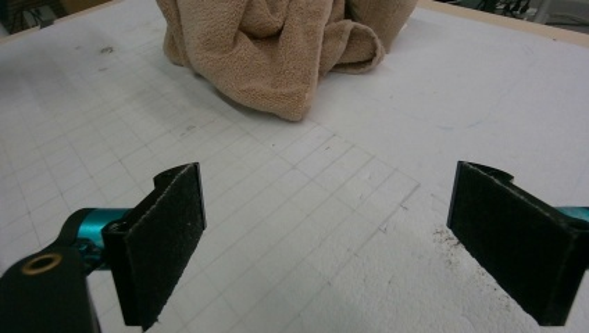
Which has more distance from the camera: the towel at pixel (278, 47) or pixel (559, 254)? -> The towel at pixel (278, 47)
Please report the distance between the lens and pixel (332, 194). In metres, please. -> Roughly 0.210 metres
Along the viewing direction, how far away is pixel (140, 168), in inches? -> Roughly 9.6 inches
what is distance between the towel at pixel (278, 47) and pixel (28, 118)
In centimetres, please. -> Roughly 27.0 centimetres
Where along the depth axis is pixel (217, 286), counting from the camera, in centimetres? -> Roughly 17.4 centimetres
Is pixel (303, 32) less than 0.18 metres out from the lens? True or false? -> False
